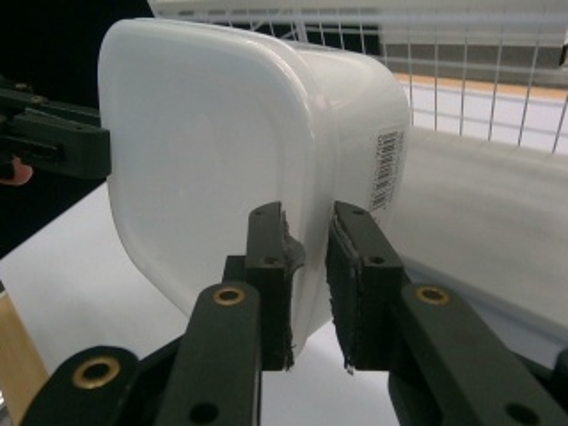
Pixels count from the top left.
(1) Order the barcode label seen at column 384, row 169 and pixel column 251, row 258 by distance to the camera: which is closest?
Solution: Pixel column 251, row 258.
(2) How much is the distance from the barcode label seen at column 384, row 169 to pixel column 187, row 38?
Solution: 86 millimeters.
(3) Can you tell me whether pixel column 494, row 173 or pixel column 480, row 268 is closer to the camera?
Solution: Pixel column 480, row 268.
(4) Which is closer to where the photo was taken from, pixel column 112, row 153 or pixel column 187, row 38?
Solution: Pixel column 187, row 38.
